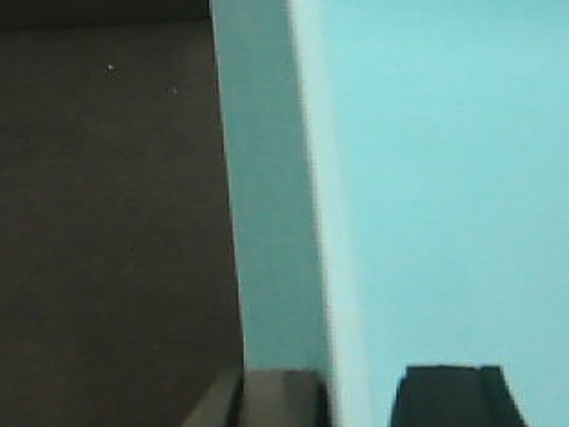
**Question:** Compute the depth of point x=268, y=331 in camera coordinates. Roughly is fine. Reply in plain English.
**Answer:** Measured from the camera, point x=268, y=331 is 18 cm away.

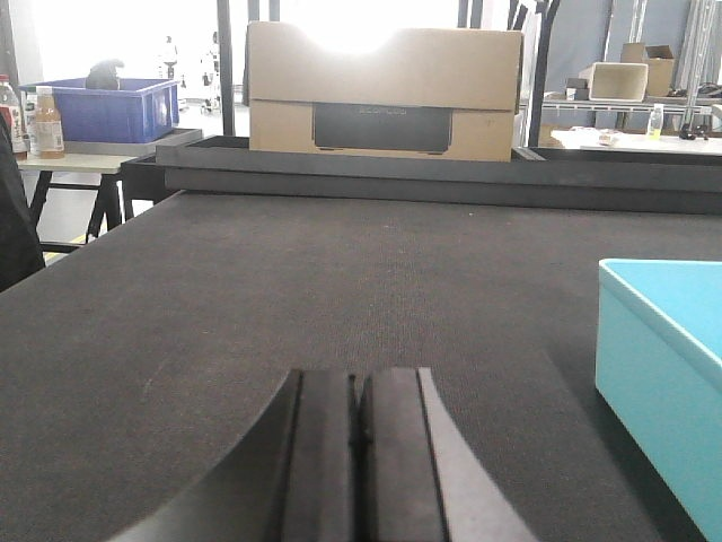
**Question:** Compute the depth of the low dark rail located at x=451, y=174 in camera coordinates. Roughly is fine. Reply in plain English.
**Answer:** Measured from the camera, the low dark rail located at x=451, y=174 is 101 cm away.

